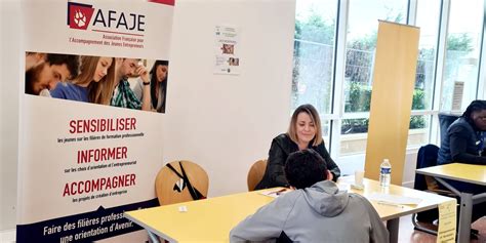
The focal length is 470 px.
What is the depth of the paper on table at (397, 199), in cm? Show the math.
Edge pixels: (367, 196), (420, 202)
Real span ≈ 32.8 cm
Apparent span = sqrt((420 - 367)^2 + (202 - 196)^2) = 53 px
Distance = focal length * real span / apparent span = 470 * 32.8 / 53 = 290.9 cm
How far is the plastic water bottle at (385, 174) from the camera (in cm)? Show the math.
Edge pixels: (386, 158), (384, 186)
Real span ≈ 19.1 cm
Apparent span = sqrt((386 - 384)^2 + (186 - 158)^2) = 28 px
Distance = focal length * real span / apparent span = 470 * 19.1 / 28 = 320.6 cm
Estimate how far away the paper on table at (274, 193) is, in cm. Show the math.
Edge pixels: (260, 193), (292, 190)
Real span ≈ 19.5 cm
Apparent span = sqrt((292 - 260)^2 + (193 - 190)^2) = 32 px
Distance = focal length * real span / apparent span = 470 * 19.5 / 32 = 286.4 cm
